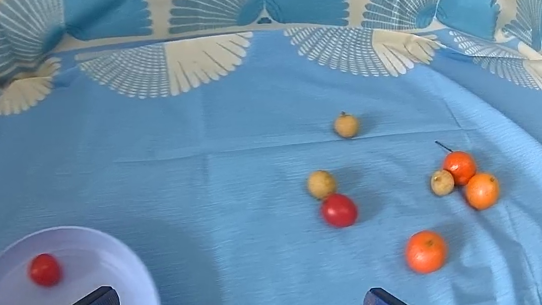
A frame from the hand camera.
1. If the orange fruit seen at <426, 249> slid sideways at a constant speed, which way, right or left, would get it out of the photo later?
Left
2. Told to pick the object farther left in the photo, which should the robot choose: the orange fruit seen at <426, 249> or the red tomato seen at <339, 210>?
The red tomato
